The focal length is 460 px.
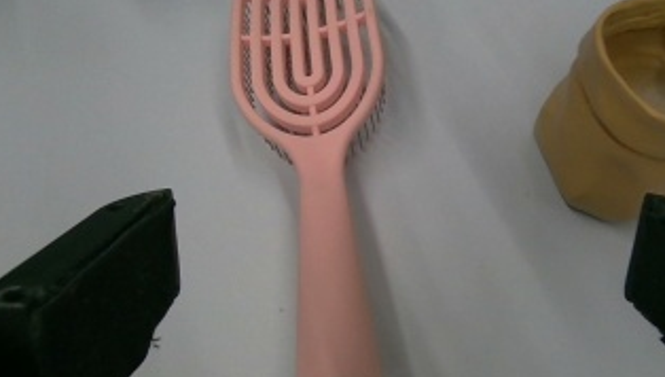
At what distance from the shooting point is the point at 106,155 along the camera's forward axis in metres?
0.242

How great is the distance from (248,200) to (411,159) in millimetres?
82

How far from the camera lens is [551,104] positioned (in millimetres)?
199

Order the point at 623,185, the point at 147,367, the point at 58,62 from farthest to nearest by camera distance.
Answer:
the point at 58,62, the point at 147,367, the point at 623,185

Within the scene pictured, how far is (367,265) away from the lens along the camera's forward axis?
208mm

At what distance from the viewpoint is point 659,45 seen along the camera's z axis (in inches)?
7.41

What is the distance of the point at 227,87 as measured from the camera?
255 mm

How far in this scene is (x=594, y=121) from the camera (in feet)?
0.547

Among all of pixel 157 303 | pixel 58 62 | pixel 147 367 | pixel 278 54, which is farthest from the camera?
pixel 58 62

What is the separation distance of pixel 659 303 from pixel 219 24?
263mm

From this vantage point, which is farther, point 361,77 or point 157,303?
point 361,77

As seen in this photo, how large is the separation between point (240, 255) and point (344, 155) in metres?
0.066

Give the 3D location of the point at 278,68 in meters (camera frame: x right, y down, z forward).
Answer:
(-0.025, -0.056, 0.216)

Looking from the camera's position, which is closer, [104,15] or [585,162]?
[585,162]

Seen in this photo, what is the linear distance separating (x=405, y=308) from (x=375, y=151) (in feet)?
0.256

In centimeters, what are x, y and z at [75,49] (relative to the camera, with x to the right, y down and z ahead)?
(-15.1, -8.2, 27.4)

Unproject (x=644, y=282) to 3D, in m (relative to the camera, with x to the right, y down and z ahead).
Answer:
(0.056, 0.017, 0.080)

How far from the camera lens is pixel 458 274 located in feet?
0.663

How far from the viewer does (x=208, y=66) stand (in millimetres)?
262

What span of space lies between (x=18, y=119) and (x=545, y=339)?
285mm

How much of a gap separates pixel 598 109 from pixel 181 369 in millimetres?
192

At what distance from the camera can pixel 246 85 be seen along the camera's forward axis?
219mm

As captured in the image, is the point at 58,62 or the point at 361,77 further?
the point at 58,62
